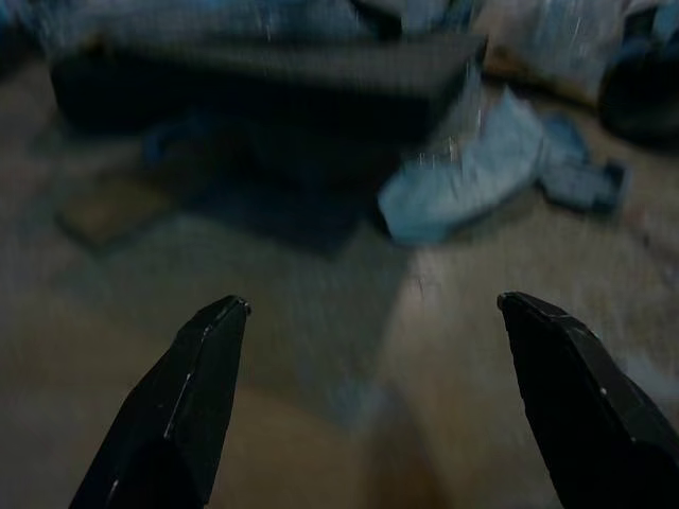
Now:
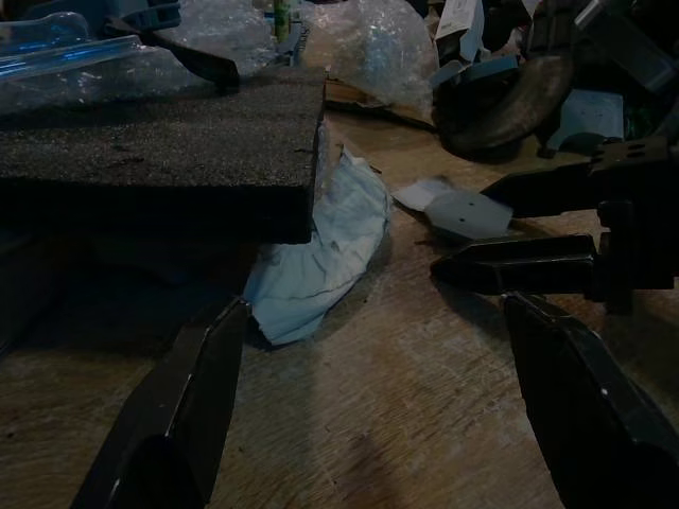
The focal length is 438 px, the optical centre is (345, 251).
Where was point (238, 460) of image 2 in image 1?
[321, 321]
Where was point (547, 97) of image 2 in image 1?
out of view
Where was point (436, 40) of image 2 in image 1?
[625, 17]
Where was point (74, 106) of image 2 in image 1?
[264, 40]
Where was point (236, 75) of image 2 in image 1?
[399, 30]
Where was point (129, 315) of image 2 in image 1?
[269, 206]
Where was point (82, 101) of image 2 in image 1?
[270, 36]
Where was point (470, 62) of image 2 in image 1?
[663, 43]
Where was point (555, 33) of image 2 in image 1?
out of view
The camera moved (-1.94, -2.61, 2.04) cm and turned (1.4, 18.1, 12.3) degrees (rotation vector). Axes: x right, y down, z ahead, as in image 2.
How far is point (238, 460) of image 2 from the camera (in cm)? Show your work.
In image 1: (321, 321)
Lens distortion: small
With the camera's turn undone = (321, 321) rotated by (-1.4, -18.1, -12.3) degrees = (194, 356)
Parallax in y = 356 - 460 = -104 px
Pixels from centre = 356 - 251 = 105 px
Depth = (focal length × move down - pixels from centre × move ahead) / parallax = (438 × (-2.61) - 105 × 2.04) / (-104) = (-1143.18 - 214.2) / (-104) = -1357.38 / (-104) = 13.1 cm
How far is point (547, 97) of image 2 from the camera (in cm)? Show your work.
In image 1: out of view, so can't triangulate
Depth ≈ 34.6 cm
